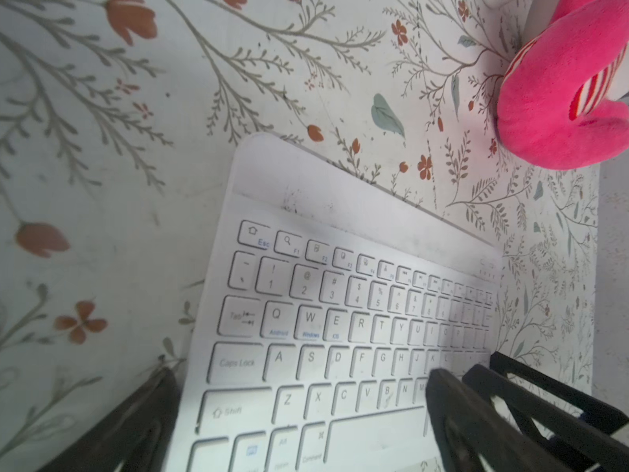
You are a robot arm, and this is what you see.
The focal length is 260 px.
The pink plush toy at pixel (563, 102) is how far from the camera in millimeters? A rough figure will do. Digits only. 199
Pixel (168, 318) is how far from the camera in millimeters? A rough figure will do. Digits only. 90
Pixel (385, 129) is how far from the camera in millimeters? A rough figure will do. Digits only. 151
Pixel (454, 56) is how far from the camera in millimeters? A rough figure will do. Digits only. 192
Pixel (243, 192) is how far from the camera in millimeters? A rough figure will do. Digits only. 104
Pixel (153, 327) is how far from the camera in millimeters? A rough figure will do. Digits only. 87
